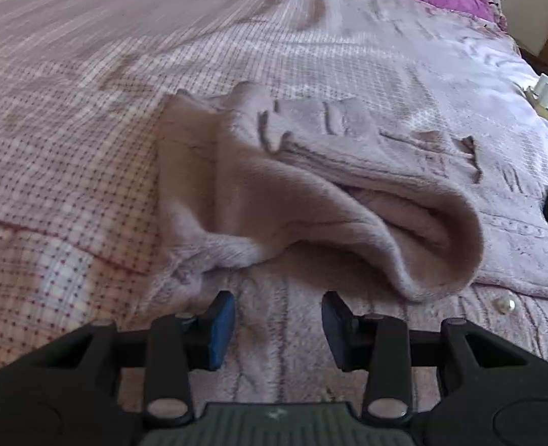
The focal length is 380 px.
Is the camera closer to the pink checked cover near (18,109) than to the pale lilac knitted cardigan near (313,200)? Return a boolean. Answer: false
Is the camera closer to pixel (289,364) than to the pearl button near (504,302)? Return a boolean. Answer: true
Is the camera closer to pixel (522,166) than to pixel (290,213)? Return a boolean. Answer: false
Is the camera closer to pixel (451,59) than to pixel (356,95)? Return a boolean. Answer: false
